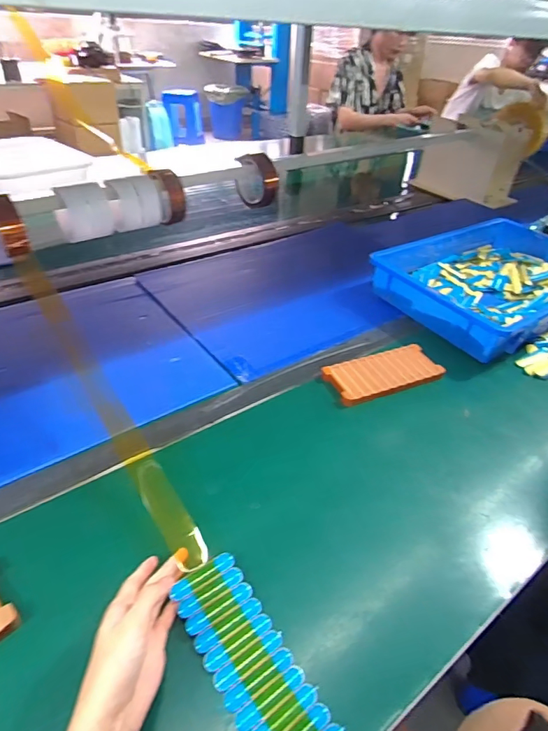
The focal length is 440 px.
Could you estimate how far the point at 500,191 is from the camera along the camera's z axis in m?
1.583

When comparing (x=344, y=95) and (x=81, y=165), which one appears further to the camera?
(x=344, y=95)

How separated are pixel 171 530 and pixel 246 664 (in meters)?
0.132

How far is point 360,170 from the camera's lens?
8.774 feet

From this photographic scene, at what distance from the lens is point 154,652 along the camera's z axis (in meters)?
0.346

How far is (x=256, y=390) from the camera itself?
2.001 ft

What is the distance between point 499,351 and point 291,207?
119.9 centimetres

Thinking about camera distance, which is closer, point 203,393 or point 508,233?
point 203,393

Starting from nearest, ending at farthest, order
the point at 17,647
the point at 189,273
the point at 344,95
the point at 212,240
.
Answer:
1. the point at 17,647
2. the point at 189,273
3. the point at 212,240
4. the point at 344,95

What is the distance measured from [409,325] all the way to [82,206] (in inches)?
22.40

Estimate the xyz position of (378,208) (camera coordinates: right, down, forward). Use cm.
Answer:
(29.8, -44.7, 123.9)

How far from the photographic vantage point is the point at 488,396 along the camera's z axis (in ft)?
2.141

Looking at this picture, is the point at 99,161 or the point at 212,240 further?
the point at 99,161

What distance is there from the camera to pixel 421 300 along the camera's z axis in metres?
0.757

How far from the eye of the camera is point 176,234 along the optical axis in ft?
3.537

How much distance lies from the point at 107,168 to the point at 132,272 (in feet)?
1.474

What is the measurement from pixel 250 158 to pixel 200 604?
0.763 m

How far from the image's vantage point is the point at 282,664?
36.3cm

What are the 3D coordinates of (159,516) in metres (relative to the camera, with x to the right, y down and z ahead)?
(-0.113, 0.149, 0.429)

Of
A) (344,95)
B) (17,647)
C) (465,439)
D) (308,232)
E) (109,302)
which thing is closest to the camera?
(17,647)

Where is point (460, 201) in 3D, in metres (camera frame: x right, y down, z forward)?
(0.573, -0.502, 1.334)

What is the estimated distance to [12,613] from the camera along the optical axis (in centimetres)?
37.0

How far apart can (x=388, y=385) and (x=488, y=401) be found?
0.496 ft
